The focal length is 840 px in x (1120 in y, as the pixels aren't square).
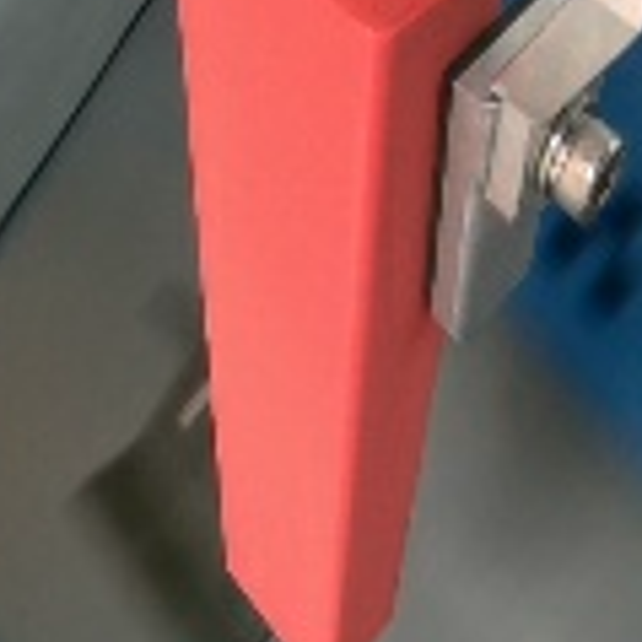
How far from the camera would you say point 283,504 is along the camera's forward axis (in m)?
0.18

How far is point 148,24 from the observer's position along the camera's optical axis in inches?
21.60

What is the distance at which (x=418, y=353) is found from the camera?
0.15 meters

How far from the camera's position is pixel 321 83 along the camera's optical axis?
11.1 cm

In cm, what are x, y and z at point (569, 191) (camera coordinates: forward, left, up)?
(10.9, -3.2, 1.3)

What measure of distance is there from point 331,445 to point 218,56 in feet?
0.18

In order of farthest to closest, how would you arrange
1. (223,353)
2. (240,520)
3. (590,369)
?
1. (590,369)
2. (240,520)
3. (223,353)

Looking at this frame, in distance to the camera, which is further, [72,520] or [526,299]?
[72,520]

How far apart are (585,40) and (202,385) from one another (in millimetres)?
402

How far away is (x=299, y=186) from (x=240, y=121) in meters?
0.01

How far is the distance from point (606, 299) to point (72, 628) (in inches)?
13.47

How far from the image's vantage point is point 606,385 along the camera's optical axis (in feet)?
1.25

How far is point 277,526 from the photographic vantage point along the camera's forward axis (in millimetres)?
191

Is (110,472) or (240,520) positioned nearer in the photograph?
(240,520)

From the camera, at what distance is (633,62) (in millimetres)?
397

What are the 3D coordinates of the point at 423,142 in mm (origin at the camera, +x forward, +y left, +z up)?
(115, -14, 18)

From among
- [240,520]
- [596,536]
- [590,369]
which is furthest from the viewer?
[596,536]

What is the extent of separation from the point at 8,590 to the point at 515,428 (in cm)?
32.4

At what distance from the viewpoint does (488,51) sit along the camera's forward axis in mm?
111

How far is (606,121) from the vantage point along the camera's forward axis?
1.302ft

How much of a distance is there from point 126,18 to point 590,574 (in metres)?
0.38

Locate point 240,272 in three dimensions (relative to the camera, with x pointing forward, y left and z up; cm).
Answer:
(15.2, 1.4, 0.7)

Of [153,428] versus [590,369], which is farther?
[153,428]
